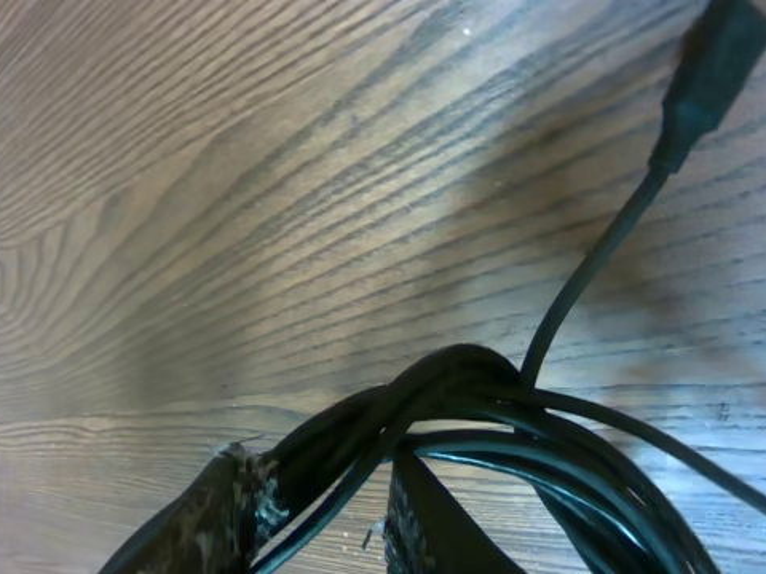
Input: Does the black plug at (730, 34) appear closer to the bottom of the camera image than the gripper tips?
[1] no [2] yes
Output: 1
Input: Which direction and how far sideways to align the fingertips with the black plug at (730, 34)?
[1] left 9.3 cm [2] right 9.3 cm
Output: 2
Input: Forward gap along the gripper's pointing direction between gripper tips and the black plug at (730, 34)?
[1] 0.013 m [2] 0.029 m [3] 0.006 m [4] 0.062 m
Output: 4
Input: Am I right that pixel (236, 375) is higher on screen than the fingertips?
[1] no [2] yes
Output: 2
